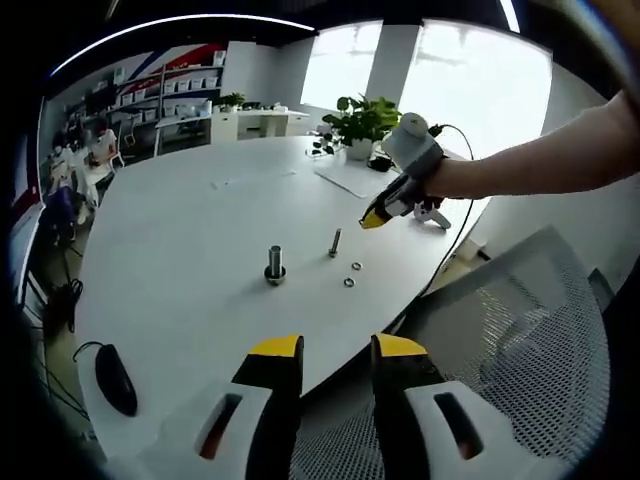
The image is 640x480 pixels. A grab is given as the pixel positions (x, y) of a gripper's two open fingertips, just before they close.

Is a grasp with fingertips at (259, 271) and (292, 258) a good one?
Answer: Yes

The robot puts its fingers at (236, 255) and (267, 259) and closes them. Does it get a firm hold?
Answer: No

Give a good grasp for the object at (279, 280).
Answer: [[259, 262], [291, 265]]

